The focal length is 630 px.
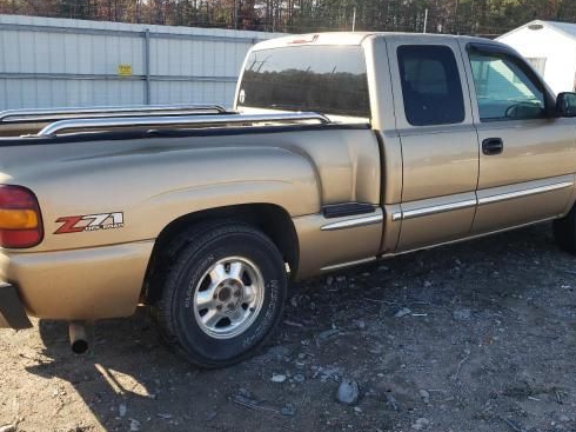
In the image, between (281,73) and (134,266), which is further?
(281,73)

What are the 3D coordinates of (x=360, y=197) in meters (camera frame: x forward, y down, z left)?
(4.05, -0.12, -0.47)

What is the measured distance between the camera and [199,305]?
11.5 ft

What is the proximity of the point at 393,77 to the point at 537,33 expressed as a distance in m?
21.1

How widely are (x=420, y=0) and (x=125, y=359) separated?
5628cm

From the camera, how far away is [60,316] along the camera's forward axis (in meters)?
3.07

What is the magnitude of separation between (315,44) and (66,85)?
437 inches

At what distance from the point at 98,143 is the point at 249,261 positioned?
110 cm

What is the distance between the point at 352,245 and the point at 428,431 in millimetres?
1311

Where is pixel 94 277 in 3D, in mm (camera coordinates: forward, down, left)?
(3040, 298, 941)

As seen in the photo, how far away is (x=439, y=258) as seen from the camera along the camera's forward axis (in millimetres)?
5659

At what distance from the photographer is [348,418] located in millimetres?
3207

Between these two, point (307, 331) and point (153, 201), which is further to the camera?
point (307, 331)

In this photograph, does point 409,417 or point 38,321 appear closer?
point 409,417

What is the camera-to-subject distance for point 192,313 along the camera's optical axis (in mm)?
3433

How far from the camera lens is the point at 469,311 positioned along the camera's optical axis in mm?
4567

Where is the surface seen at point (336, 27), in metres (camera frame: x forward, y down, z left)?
(46.72, -14.04, -3.64)

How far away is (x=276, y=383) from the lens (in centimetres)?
354

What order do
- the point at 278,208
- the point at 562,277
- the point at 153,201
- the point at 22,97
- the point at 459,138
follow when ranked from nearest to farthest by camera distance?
the point at 153,201
the point at 278,208
the point at 459,138
the point at 562,277
the point at 22,97

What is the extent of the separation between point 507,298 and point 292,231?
6.74 ft

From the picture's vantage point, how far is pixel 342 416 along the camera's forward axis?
127 inches

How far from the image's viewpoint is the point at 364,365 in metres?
3.74

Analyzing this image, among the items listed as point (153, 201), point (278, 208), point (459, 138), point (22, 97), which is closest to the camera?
point (153, 201)
